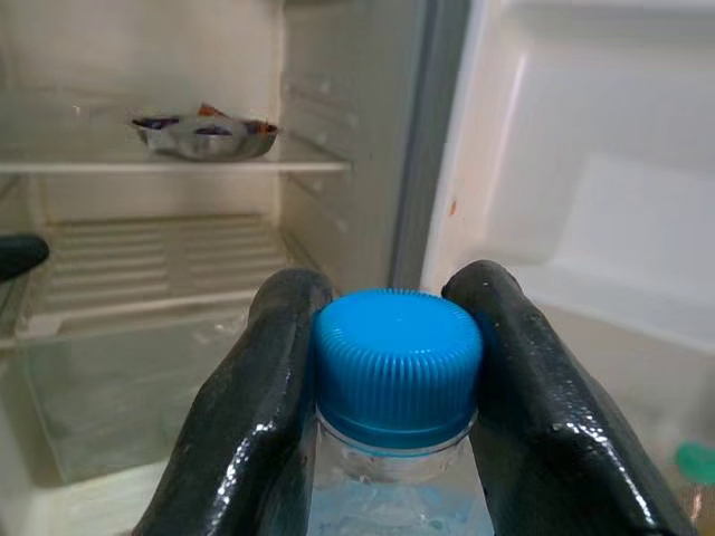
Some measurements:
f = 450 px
sensor-to-point (645,124) distance: 0.308 metres.
the ribbed bright-blue cap at (397,366) → point (645,124) length: 0.326 metres.
depth gap point (167,326) vs point (445,174): 0.168 metres.
further back: point (44,295) or the ribbed bright-blue cap at (397,366): Point (44,295).
distance between point (502,246) and point (60,307): 0.454 metres.
shallower of point (502,246) and point (60,307): Point (502,246).
